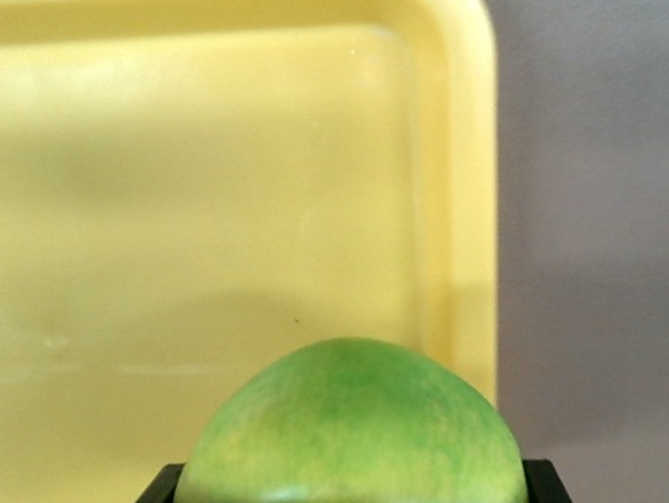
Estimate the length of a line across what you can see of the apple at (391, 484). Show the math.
Real size ≈ 7.4 cm
Edges: (178, 484), (525, 484)
Apparent size = 525 - 178 = 347 px
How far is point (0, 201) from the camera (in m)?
0.204
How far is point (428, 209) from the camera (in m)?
0.199
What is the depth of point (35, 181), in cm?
20.2
